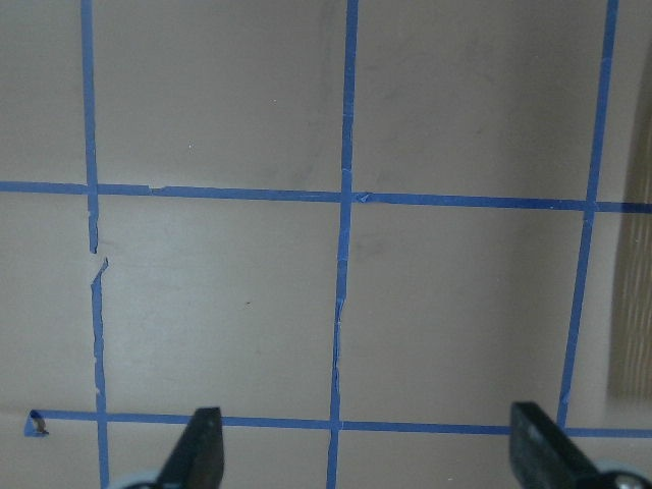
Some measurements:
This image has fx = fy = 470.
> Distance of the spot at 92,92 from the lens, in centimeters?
The camera is 44.3 centimeters from the spot at 92,92.
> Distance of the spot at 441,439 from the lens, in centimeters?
The camera is 50.6 centimeters from the spot at 441,439.
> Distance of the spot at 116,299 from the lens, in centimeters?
The camera is 47.8 centimeters from the spot at 116,299.
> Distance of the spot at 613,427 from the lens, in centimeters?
The camera is 50.3 centimeters from the spot at 613,427.
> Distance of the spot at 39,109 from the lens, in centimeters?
The camera is 44.6 centimeters from the spot at 39,109.
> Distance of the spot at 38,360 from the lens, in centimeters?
The camera is 49.0 centimeters from the spot at 38,360.
